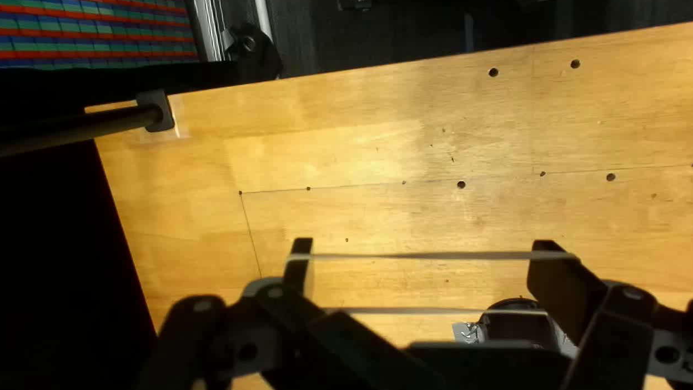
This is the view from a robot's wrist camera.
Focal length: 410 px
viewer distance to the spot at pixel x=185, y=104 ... 55.4 centimetres.
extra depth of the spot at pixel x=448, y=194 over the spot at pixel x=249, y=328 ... 39.2 centimetres.
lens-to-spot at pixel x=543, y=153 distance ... 45.8 centimetres.
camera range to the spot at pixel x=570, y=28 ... 111.5 centimetres.
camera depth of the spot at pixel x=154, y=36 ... 118.4 centimetres.
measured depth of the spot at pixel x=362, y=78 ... 48.2 centimetres.
